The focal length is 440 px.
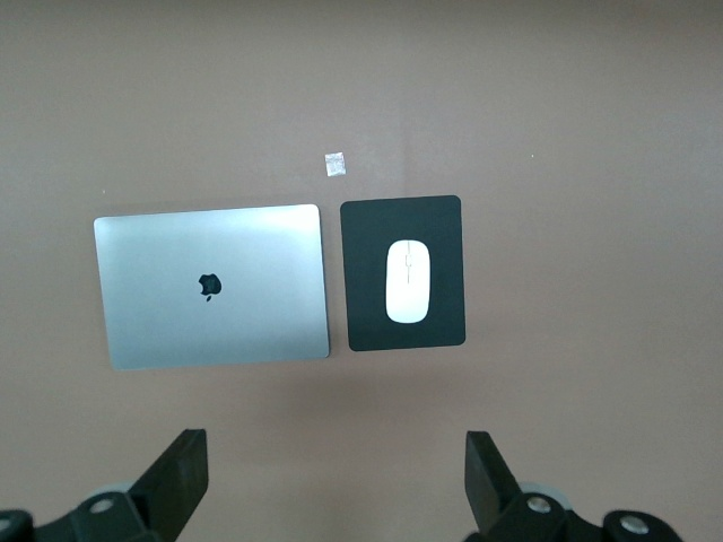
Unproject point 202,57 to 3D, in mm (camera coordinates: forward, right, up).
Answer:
(569, -212, 287)

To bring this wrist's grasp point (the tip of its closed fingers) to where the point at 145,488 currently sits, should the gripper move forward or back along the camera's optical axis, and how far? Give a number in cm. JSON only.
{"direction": "back", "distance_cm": 5.0}

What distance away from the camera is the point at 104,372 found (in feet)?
2.01

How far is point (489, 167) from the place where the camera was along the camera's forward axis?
1.926 ft

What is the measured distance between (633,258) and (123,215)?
70.1 centimetres

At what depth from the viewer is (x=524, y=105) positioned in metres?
0.58

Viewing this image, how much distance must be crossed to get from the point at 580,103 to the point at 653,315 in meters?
0.31

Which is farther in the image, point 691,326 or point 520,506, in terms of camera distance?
point 691,326

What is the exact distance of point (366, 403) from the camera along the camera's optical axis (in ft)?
2.04

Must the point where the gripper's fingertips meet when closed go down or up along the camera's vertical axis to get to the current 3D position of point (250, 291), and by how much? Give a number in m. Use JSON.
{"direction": "up", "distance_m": 0.041}

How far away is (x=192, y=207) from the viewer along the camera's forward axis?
59.0 centimetres

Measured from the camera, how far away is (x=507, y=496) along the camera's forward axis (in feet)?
0.37

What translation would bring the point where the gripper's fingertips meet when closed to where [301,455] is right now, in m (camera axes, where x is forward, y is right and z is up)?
(0.464, -0.082, -0.197)

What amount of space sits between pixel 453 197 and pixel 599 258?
22.0 cm

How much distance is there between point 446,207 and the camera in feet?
1.94

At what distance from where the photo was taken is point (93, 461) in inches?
24.71

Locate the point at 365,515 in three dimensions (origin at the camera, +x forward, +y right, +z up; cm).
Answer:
(63.9, 0.1, -35.2)

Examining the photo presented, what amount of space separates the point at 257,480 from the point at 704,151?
2.533 feet

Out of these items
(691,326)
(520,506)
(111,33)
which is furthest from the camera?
(691,326)

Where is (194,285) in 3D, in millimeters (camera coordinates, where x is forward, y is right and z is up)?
(594, -231, -12)

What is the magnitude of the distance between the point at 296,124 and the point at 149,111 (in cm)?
19.6

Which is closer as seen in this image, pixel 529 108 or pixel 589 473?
pixel 529 108

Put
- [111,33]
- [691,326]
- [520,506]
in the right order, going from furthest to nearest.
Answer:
[691,326], [111,33], [520,506]

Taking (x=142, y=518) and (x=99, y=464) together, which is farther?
(x=99, y=464)

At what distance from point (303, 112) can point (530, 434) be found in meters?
0.55

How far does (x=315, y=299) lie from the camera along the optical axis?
1.953 feet

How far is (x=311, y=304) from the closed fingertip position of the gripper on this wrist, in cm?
43.7
